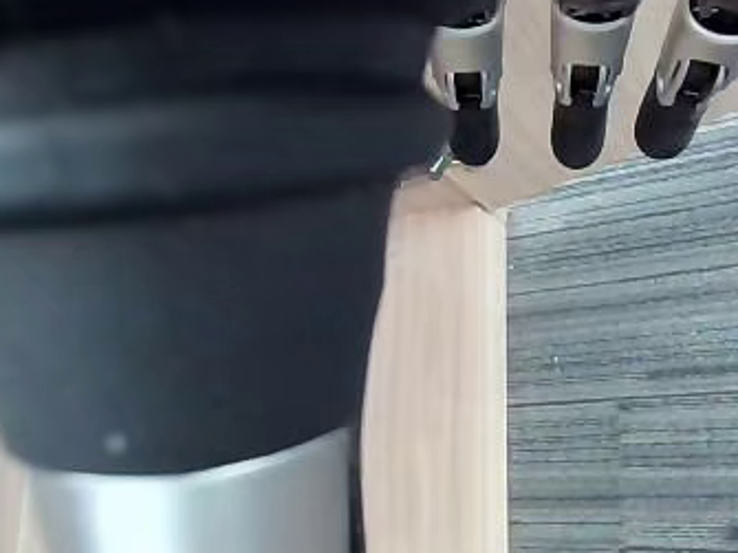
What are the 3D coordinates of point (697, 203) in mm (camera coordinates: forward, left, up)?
(577, -304, 68)

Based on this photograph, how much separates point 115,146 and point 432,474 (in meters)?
0.598

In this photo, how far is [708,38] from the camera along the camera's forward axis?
4.88 inches

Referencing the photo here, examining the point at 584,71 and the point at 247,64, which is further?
the point at 584,71

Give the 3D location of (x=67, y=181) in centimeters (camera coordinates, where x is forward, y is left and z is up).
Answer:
(5.0, 2.0, 0.6)

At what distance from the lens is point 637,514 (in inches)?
21.43

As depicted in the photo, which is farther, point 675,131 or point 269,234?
point 675,131

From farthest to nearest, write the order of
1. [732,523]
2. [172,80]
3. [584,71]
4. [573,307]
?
[573,307] → [732,523] → [584,71] → [172,80]

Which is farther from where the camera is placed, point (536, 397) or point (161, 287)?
point (536, 397)

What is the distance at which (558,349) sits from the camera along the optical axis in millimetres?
625

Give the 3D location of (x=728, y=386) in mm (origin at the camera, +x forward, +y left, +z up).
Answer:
(524, -308, -95)

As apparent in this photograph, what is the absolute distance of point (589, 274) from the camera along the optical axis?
62.4cm

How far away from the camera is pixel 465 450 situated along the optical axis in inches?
23.52

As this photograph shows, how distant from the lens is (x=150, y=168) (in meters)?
0.050

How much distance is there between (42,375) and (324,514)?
27 mm

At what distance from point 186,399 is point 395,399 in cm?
60.7

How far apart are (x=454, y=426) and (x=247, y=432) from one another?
575mm

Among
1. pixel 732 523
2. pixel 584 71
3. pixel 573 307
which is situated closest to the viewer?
pixel 584 71

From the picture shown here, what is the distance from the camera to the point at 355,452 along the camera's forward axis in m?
0.068

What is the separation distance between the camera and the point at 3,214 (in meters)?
0.052

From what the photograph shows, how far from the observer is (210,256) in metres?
0.054

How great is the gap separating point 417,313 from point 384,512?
0.196 meters
